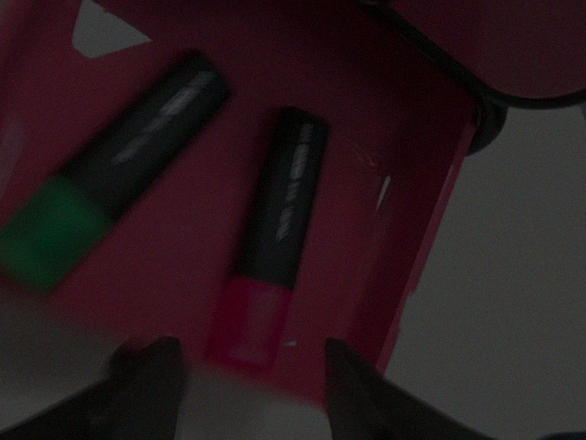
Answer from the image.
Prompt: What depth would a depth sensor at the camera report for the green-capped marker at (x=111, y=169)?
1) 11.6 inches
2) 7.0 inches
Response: 2) 7.0 inches

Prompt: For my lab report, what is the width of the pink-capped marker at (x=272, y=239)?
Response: 0.9 inches

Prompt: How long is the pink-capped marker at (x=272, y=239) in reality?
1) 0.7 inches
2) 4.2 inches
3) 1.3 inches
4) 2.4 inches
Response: 2) 4.2 inches

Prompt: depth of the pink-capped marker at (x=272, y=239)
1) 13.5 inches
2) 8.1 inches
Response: 2) 8.1 inches

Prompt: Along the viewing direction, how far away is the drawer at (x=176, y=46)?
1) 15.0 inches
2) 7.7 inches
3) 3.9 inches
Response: 2) 7.7 inches

